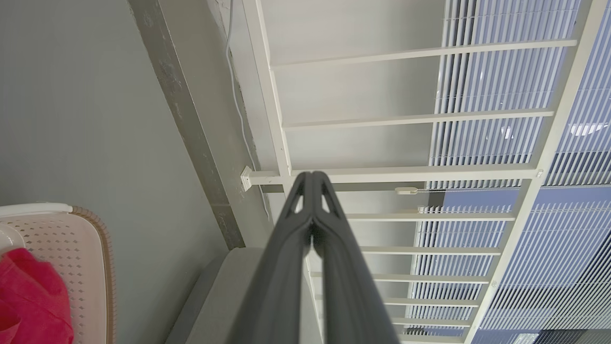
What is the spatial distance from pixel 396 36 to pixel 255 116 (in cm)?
59.6

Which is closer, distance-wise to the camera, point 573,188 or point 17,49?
point 17,49

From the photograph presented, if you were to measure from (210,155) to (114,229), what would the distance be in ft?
1.02

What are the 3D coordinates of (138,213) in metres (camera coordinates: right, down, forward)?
(-0.375, 0.093, 0.570)

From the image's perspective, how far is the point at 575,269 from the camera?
1.24m

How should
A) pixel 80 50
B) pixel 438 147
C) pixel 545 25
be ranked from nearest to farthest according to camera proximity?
pixel 80 50 → pixel 545 25 → pixel 438 147

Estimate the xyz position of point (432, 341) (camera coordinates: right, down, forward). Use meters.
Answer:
(0.673, 0.895, 1.363)

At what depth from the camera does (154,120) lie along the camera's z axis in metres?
0.62

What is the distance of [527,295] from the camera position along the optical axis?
1.35 meters

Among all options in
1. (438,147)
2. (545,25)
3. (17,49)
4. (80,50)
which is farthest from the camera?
(438,147)

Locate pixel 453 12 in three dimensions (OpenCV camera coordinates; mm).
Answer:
(430, -463, 727)

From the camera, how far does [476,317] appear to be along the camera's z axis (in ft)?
3.95

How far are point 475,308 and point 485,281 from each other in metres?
0.20

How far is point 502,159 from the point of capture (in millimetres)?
964

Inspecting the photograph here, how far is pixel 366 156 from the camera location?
1.13 m

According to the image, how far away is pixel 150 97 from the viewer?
2.000ft

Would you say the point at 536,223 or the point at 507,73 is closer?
the point at 507,73

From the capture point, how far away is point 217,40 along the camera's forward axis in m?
0.79

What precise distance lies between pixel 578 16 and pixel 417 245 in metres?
0.94

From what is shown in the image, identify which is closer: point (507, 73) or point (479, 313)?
point (507, 73)

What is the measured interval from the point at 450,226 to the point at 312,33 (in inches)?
37.06

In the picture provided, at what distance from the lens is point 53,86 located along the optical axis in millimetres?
401

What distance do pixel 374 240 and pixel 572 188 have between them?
0.82 m
